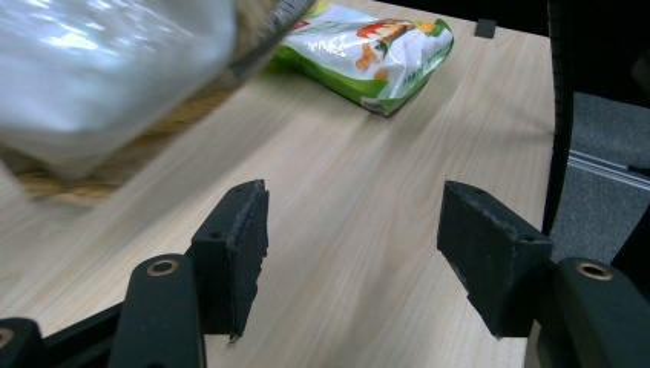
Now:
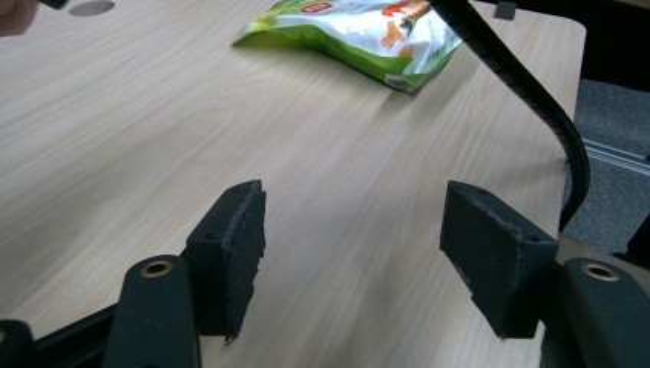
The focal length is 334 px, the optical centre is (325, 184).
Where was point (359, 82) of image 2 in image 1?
[335, 103]
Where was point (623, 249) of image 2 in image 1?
[607, 259]
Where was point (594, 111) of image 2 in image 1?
[577, 121]
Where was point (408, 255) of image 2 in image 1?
[379, 297]
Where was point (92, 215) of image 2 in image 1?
[40, 254]
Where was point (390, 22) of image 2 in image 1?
[365, 43]
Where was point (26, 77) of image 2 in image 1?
out of view
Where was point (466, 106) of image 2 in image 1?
[444, 130]
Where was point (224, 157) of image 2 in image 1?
[189, 187]
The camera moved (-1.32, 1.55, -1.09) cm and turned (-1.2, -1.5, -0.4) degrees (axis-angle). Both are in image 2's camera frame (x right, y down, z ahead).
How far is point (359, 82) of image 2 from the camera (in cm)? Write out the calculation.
In image 1: (335, 103)
Lens distortion: small
Corrected for the turn = (335, 103) rotated by (1.2, 1.5, 0.4) degrees = (344, 96)
Shift in x = 344 − 359 = -15 px
Pixels from centre = 344 − 325 = 19 px
Depth = (focal length × move right − pixels from centre × move ahead) ÷ shift = (334 × (-1.32) − 19 × (-1.09)) ÷ (-15) = (-440.88 − (-20.71)) ÷ (-15) = -420.17 ÷ (-15) = 28.0 cm
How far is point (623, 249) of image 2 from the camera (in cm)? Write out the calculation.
In image 1: (607, 259)
Lens distortion: small
Corrected for the turn = (607, 259) rotated by (1.2, 1.5, 0.4) degrees = (620, 255)
Shift in y = 255 − 249 = 6 px, too small to triangulate
Depth by eye ≈ 89.4 cm
